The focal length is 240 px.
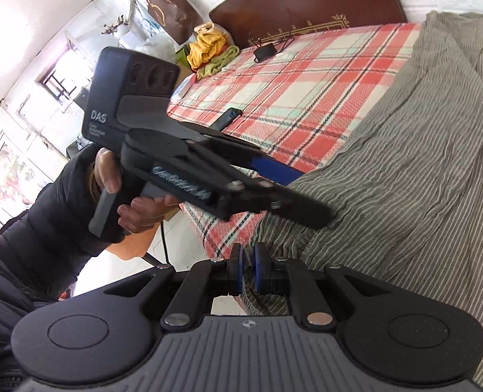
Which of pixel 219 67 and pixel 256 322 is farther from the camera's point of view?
pixel 219 67

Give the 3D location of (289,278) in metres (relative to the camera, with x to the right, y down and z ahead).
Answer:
(0.017, 0.030, 0.082)

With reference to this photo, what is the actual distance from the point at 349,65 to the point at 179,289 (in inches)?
17.67

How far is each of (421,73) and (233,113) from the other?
0.389m

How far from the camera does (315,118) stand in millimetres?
335

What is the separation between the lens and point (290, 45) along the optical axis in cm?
62.2

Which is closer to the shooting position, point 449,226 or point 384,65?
point 449,226

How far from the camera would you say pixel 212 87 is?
0.818 meters

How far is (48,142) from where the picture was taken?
1936 mm

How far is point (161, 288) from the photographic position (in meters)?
0.076

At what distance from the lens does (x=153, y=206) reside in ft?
0.629

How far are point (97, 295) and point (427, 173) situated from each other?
23.3 cm

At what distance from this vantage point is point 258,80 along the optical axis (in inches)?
22.75

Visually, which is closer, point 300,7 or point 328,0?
point 328,0

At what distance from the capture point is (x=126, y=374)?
0.037 m

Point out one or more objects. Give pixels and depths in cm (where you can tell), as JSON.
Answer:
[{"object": "garment", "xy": [421, 161], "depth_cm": 17.4}, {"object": "brown headboard", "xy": [308, 6], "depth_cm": 52.2}, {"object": "cable", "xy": [263, 53]}, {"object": "blanket", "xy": [291, 87], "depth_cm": 44.3}]

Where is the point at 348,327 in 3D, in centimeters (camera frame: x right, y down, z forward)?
(2.7, 3.4, 5.1)

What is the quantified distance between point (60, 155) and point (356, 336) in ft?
9.313
